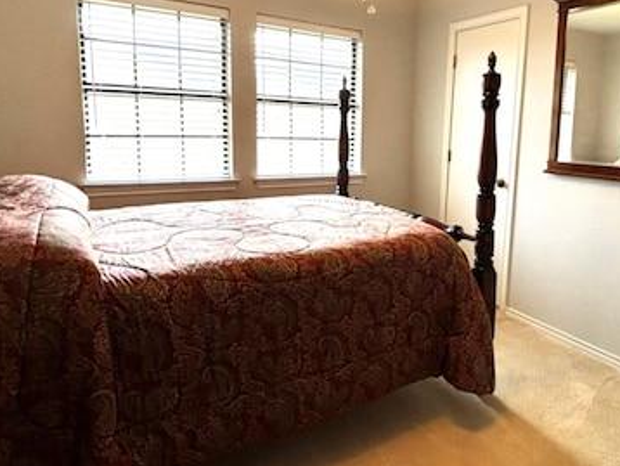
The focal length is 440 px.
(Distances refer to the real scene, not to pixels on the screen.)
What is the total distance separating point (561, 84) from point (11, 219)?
9.54 feet

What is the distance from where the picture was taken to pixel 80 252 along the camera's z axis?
136 centimetres

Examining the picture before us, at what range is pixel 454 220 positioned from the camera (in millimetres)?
3685

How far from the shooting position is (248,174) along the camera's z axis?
3.53 m

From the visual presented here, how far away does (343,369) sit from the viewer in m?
1.82

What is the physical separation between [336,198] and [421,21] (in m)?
2.01

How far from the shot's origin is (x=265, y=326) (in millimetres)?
1643

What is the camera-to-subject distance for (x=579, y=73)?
8.14ft

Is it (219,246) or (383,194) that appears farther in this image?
(383,194)

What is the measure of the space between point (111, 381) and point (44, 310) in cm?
26

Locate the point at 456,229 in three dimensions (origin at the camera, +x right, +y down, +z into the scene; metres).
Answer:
(0.80, -0.03, 2.27)

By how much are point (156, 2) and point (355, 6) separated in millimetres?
1544

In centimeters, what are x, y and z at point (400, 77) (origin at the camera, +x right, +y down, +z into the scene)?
(86, -145, 384)

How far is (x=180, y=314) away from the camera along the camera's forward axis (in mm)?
1516

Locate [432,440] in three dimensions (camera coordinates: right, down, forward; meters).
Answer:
(0.56, 0.90, 1.97)

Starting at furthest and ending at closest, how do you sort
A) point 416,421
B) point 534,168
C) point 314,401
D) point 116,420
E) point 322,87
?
point 322,87 > point 534,168 > point 416,421 > point 314,401 > point 116,420

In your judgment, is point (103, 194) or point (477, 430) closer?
point (477, 430)

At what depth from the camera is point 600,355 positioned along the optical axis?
2.57 meters

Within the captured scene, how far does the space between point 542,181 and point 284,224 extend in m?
1.85

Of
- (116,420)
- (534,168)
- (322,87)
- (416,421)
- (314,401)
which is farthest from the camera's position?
(322,87)

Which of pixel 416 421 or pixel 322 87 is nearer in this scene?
pixel 416 421

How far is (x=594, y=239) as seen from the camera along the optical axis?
2527 millimetres

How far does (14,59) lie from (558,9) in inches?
133
